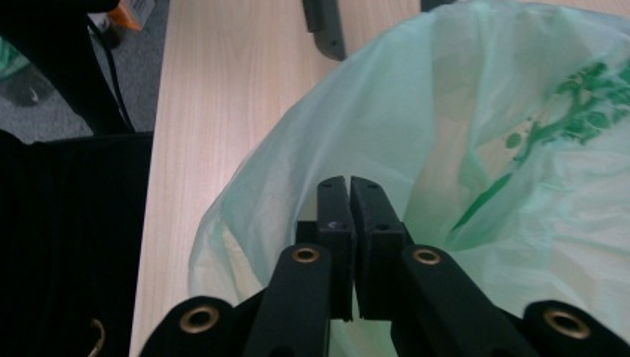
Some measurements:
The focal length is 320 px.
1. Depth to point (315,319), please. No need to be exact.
Roughly 0.05 meters.
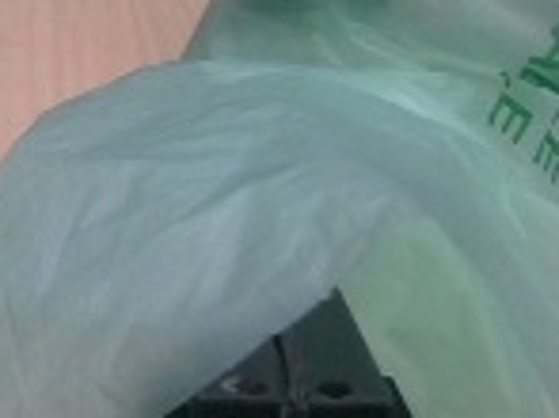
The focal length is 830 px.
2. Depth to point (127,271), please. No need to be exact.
Roughly 0.12 meters.
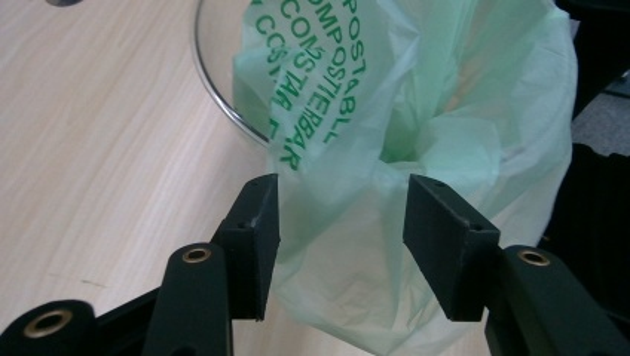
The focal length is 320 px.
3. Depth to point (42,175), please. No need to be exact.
Roughly 0.27 meters.
